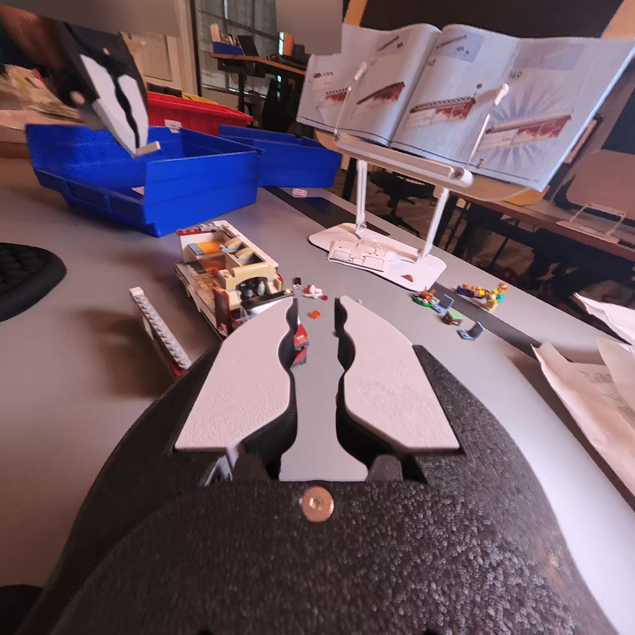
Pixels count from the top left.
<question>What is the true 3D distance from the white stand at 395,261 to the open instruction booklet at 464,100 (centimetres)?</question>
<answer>About 22.2 centimetres</answer>
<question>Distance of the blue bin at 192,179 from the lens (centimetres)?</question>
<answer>About 40.1 centimetres</answer>
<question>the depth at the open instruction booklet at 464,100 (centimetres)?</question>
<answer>About 30.8 centimetres</answer>
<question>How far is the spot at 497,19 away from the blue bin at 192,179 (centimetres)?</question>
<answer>About 41.5 centimetres</answer>
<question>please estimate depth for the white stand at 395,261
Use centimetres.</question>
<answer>About 46.5 centimetres</answer>
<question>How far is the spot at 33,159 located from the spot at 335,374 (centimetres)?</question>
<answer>About 51.7 centimetres</answer>
